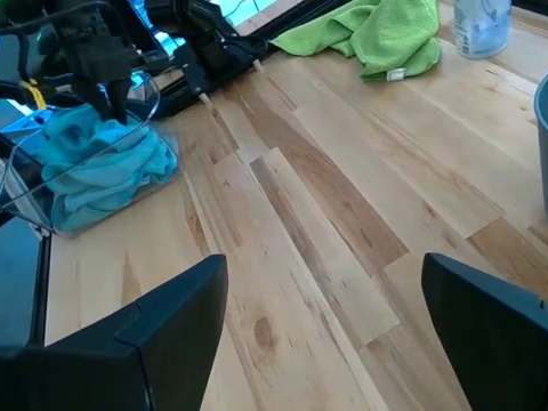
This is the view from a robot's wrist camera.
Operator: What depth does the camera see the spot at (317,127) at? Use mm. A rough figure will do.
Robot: I'd say 484 mm.
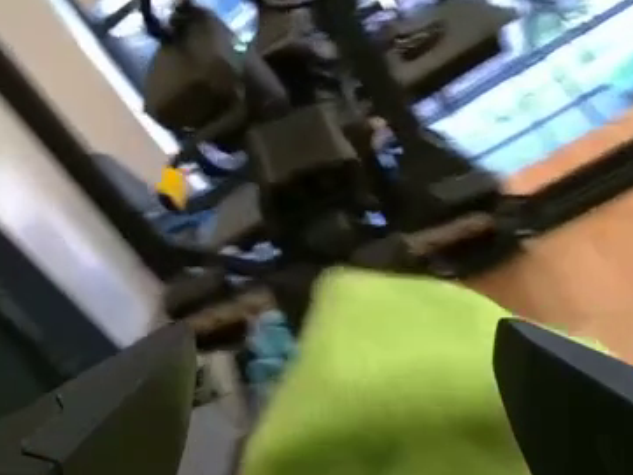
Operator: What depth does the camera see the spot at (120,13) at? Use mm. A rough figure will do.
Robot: I'd say 3538 mm.
